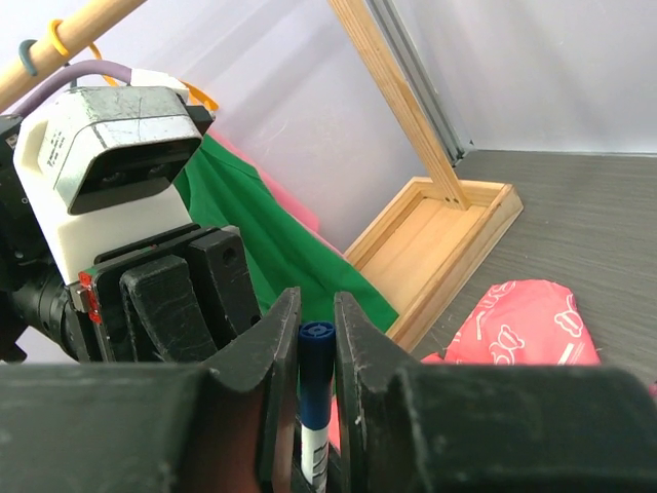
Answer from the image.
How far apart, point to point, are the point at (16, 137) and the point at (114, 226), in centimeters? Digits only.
6.5
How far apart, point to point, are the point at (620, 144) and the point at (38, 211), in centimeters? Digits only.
77.3
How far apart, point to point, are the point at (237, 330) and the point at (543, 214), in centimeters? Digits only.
61.3
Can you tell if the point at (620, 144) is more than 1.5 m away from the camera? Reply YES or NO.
NO
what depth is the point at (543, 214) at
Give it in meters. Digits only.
0.635
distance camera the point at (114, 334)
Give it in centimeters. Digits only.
14.7
